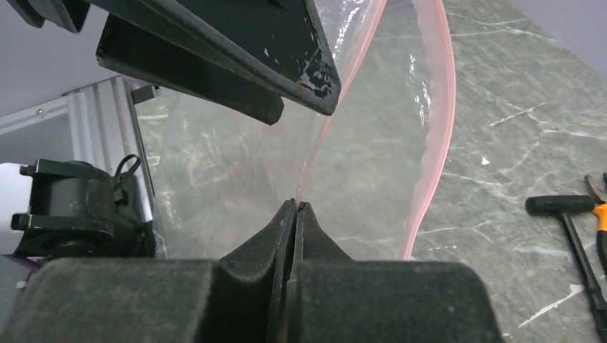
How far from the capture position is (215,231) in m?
0.362

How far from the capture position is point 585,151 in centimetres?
43.1

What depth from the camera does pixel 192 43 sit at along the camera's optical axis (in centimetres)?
7.8

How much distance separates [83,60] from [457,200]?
59.0cm

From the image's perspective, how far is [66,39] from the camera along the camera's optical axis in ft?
1.454

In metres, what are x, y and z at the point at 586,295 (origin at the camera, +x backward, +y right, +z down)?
(-0.346, 0.312, 0.141)

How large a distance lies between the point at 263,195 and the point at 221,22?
0.867 ft

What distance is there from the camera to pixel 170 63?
13.0cm

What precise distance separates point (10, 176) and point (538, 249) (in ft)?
1.775

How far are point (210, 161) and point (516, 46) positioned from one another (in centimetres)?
54.3

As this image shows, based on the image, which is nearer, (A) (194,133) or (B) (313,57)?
(B) (313,57)

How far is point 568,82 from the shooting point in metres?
0.491

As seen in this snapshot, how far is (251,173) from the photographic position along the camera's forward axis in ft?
1.151

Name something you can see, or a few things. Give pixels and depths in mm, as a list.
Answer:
- small hammer [565, 206]: 376 mm

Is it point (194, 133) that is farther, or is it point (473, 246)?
point (194, 133)

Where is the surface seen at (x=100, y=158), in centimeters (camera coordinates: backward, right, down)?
(-44.7, -30.3, -1.6)

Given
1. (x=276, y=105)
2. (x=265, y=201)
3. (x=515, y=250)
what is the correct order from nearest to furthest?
(x=276, y=105) → (x=265, y=201) → (x=515, y=250)

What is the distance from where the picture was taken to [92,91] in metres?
0.508
